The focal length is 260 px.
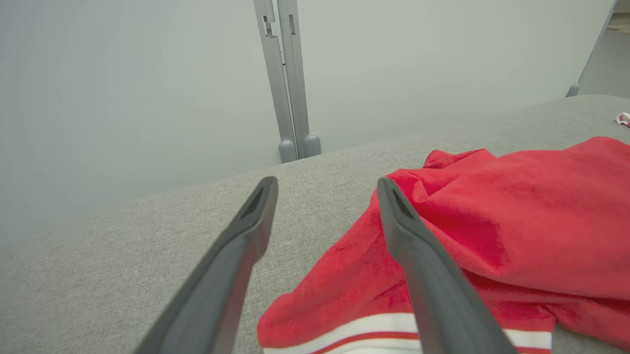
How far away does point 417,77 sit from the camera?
0.602 meters

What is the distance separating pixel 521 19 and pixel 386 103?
385mm

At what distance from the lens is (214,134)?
1.754 ft

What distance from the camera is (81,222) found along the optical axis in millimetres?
263

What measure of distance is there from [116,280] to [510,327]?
27.7 centimetres

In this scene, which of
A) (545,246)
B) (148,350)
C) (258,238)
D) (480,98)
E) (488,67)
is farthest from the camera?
(480,98)

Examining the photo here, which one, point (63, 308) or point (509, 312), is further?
point (63, 308)

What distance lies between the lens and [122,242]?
233 mm

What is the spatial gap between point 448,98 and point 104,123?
2.554 ft

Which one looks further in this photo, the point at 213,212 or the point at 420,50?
the point at 420,50

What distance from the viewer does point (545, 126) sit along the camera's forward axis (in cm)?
35.3

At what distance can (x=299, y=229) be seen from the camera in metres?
0.225

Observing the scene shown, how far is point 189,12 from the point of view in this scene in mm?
396

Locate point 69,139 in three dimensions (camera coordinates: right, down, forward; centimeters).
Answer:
(-45.8, -7.0, 46.1)

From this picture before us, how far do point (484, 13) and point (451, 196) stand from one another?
630mm

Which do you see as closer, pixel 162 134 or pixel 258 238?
pixel 258 238

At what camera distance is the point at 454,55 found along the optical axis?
590mm

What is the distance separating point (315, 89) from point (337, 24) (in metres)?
0.128

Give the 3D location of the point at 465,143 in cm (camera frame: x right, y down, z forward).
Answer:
(19.8, -4.4, 32.8)

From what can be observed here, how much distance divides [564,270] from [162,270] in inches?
10.36

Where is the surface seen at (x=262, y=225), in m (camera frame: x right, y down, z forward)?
(-0.017, 0.016, 0.084)

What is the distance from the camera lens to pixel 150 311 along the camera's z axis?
6.93 inches

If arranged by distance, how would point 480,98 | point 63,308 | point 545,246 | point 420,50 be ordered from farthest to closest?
point 480,98, point 420,50, point 63,308, point 545,246
